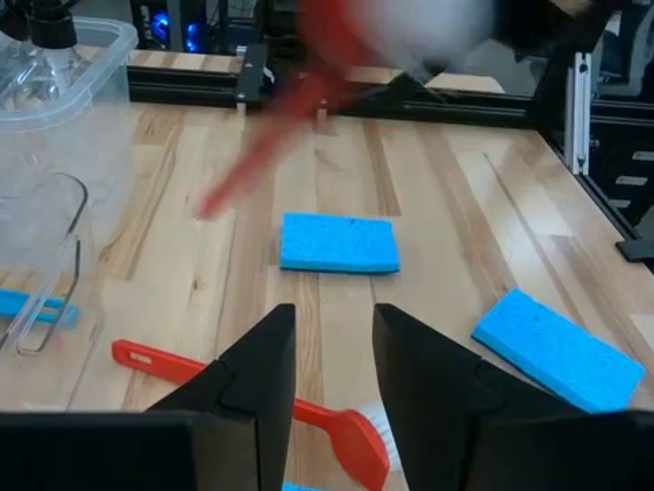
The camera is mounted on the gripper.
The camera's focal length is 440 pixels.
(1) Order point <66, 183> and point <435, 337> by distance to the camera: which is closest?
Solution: point <435, 337>
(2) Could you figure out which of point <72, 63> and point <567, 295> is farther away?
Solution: point <567, 295>
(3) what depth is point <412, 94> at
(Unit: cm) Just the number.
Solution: 59.9
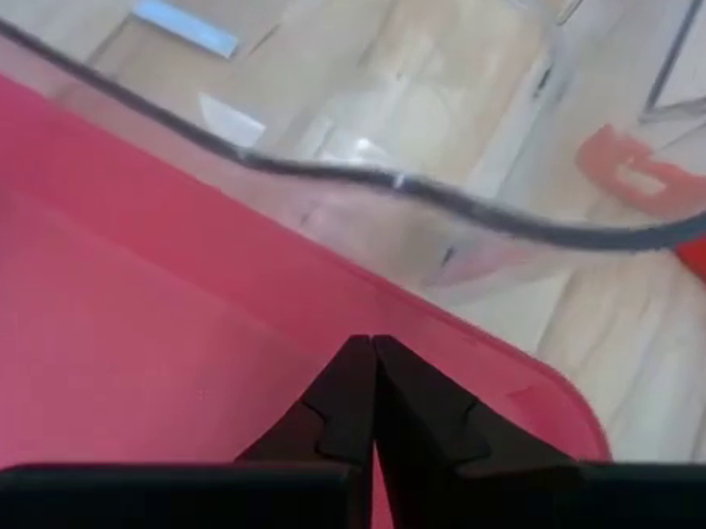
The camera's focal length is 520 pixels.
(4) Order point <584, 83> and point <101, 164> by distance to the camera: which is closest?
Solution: point <101, 164>
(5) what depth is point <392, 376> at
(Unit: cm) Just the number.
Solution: 8.4
